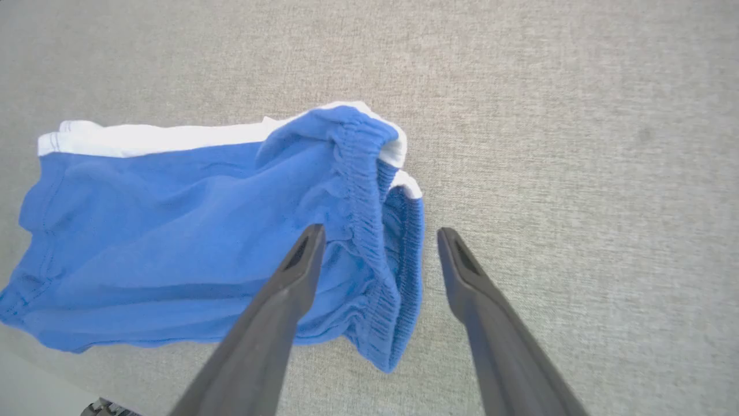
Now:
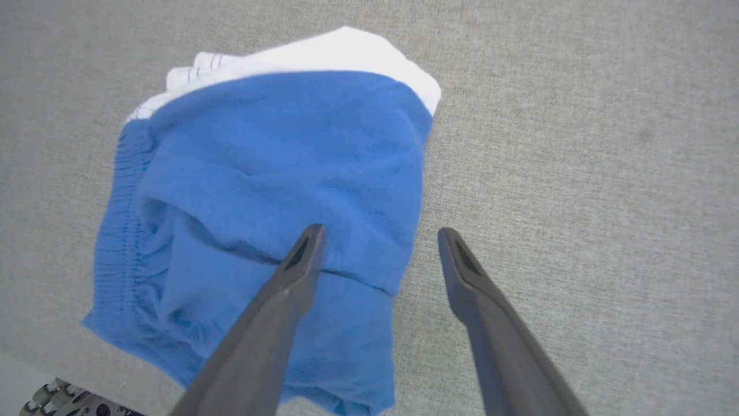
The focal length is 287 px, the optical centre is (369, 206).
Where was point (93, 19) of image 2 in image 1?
[108, 85]
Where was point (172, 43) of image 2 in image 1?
[169, 99]
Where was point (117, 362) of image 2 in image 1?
[136, 377]
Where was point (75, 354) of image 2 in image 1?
[104, 371]
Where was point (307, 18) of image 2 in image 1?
[275, 65]
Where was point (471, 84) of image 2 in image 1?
[418, 106]
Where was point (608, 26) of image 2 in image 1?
[548, 34]
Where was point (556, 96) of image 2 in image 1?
[498, 108]
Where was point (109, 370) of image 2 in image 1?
[131, 384]
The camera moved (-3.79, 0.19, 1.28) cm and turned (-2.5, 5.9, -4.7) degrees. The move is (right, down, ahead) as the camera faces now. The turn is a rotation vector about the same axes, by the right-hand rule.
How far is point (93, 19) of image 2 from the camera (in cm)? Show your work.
Same point in image 1: (108, 85)
Lens distortion: too large to triangulate
Estimated depth ≈ 19.3 cm
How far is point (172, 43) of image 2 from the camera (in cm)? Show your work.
Same point in image 1: (169, 99)
Lens distortion: small
With the camera's turn undone = (169, 99) rotated by (2.5, -5.9, 4.7) degrees = (128, 56)
Disparity in x = 128 - 172 = -44 px
Pixels from centre = 128 - 369 = -241 px
Depth = (focal length * move right - pixels from centre * move ahead) / disparity = (287 * (-3.79) - (-241) * 1.28) / (-44) = (-1087.73 - (-308.48)) / (-44) = -779.25 / (-44) = 17.7 cm
